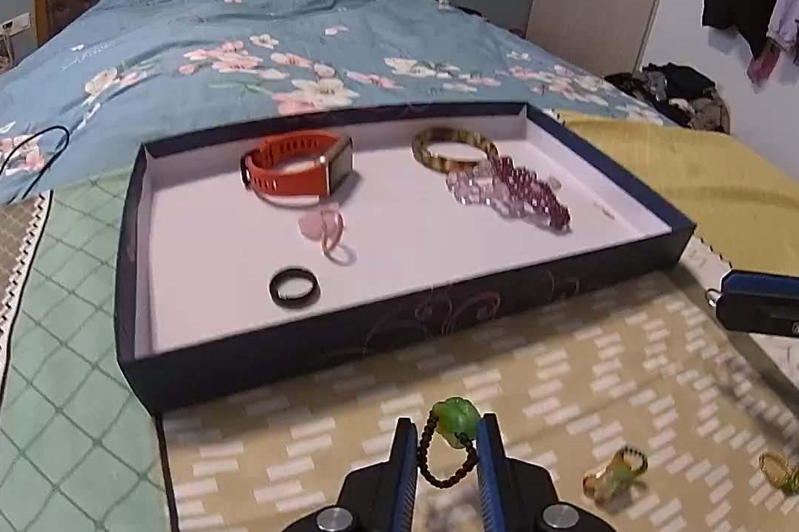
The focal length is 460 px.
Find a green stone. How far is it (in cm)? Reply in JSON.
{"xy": [458, 416], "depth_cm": 12.7}
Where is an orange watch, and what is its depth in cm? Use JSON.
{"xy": [304, 147], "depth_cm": 28.4}
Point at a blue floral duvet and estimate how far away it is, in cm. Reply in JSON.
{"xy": [168, 57], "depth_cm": 58.0}
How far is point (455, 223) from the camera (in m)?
0.257
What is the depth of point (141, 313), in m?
0.163
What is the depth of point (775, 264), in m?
0.299
